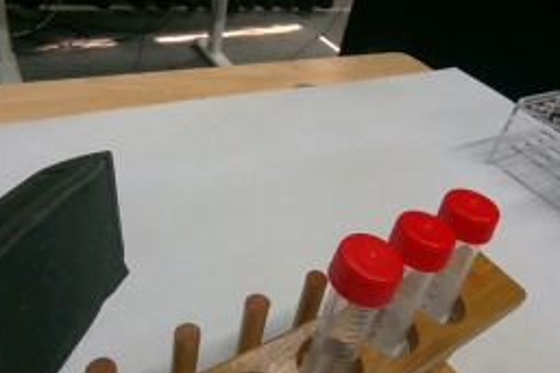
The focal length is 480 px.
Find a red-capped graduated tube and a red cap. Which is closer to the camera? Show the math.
Red-capped graduated tube: at (367, 267), depth ≈ 13.5 cm
Red cap: at (469, 212), depth ≈ 16.9 cm
Comparison: 13.5 < 16.9
Closer to the camera: red-capped graduated tube
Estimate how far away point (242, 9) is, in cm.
248.1
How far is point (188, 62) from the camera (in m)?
1.885
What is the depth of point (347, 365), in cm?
15.1
